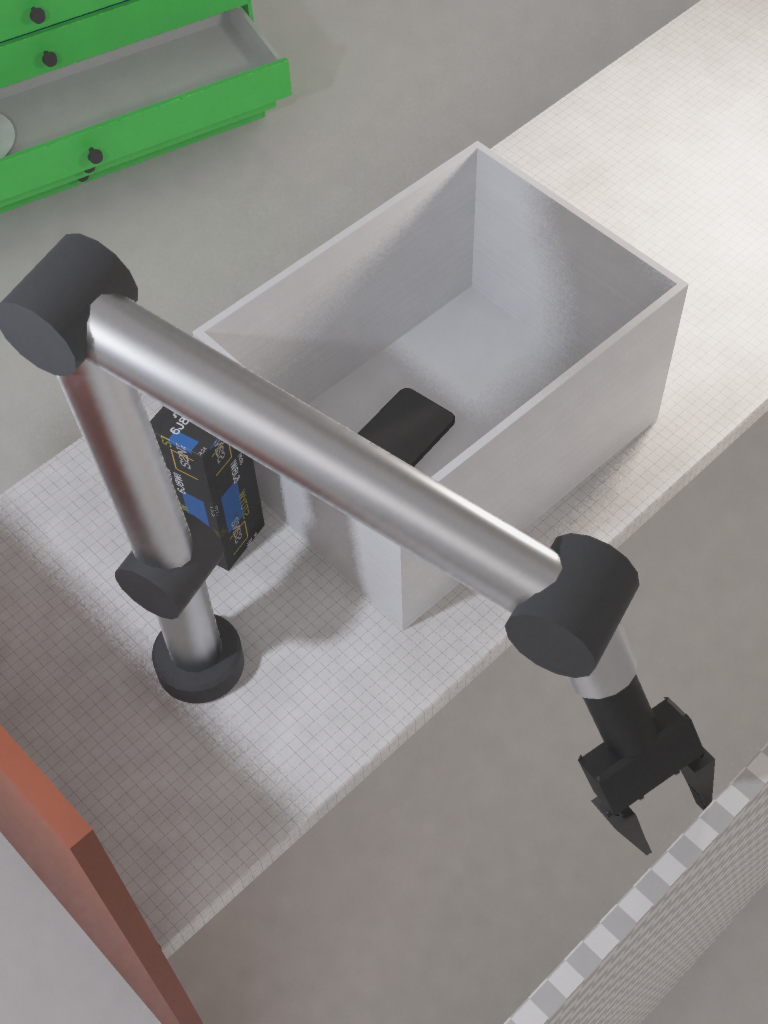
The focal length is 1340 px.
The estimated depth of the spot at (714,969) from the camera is 1.81 m.
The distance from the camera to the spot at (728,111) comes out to 1.82 m.
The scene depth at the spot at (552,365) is 1.58 m.
